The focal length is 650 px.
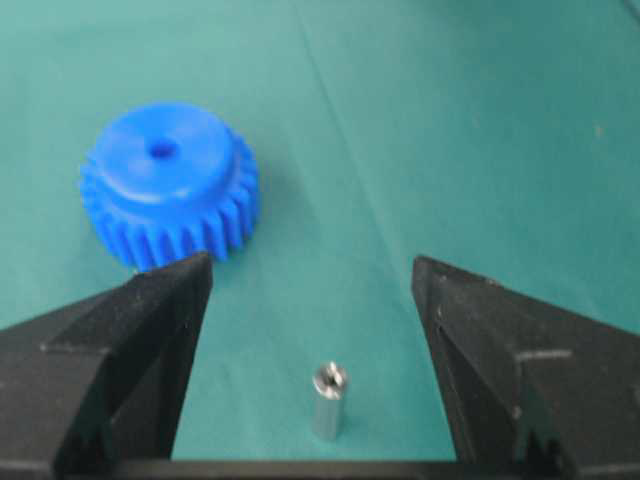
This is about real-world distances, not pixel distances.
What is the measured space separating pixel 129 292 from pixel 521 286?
8.56 inches

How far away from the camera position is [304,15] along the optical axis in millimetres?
418

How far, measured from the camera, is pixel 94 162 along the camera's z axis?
287mm

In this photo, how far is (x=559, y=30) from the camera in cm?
41.2

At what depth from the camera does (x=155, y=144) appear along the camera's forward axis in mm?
290

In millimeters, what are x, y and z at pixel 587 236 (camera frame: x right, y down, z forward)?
(131, -6, 314)

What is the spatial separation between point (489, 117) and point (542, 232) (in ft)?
0.272

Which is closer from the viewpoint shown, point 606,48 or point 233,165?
point 233,165

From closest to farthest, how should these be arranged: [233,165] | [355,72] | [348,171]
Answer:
[233,165] → [348,171] → [355,72]

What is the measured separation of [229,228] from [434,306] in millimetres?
160

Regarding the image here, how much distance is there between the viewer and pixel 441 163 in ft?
1.121

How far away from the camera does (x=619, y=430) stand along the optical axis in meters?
0.080

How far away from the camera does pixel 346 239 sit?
31.1cm

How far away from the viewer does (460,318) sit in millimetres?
129

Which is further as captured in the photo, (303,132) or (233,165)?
(303,132)

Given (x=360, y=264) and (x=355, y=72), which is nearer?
(x=360, y=264)

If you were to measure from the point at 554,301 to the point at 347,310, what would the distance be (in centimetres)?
9.3

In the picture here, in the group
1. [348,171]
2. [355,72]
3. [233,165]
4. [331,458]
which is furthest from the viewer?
[355,72]

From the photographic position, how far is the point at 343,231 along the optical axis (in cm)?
31.4

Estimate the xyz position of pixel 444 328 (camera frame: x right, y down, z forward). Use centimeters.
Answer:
(2.8, 1.7, 14.0)

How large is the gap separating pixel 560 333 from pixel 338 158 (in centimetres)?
24.8

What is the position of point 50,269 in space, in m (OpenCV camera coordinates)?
(-0.122, 0.009, 0.299)

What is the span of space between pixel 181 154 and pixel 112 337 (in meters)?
0.193
